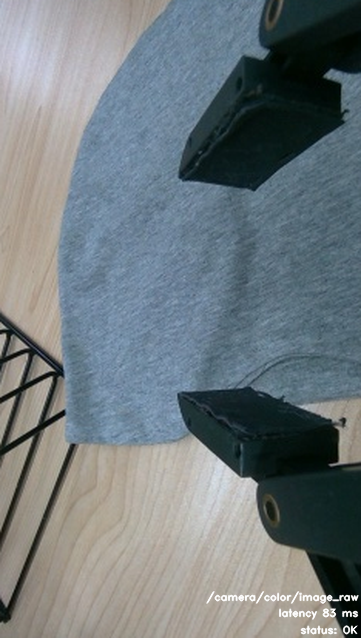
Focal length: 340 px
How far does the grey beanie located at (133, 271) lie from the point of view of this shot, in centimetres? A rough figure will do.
19 centimeters
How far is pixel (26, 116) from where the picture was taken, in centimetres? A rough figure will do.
25 centimeters
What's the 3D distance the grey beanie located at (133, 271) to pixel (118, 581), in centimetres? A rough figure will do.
18 centimeters
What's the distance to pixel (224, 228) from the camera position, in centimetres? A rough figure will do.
16 centimeters
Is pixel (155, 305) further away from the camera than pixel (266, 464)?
yes
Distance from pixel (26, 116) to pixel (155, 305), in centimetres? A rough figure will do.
20 centimeters
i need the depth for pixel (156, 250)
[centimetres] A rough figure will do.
18 centimeters
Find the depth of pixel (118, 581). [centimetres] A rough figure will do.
19 centimeters
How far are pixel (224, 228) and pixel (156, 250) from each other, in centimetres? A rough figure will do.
4 centimeters
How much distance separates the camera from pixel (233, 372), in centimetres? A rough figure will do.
15 centimeters
